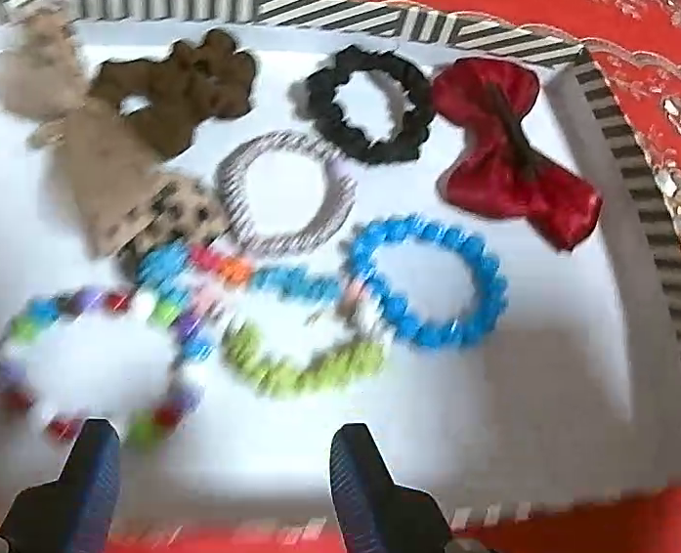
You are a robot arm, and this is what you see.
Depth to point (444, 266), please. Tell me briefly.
Maybe 25cm.
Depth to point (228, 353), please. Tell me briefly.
Maybe 21cm.
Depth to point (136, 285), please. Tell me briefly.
Maybe 21cm.
